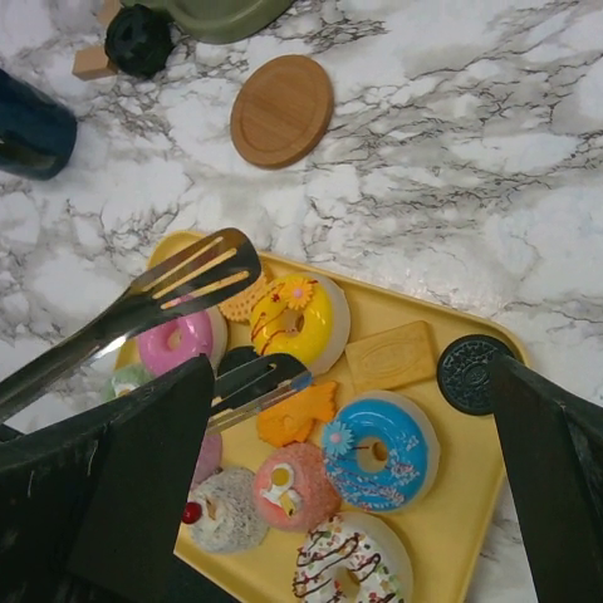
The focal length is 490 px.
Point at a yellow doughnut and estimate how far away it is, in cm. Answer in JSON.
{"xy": [300, 317], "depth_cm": 32.3}
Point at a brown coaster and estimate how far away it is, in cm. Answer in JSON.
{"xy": [282, 113], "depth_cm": 37.2}
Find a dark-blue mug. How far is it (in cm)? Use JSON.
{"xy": [19, 131], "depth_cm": 43.1}
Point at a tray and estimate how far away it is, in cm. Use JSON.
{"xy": [444, 528], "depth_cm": 28.3}
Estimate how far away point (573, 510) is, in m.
0.089
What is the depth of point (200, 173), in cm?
40.6
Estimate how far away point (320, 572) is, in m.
0.278
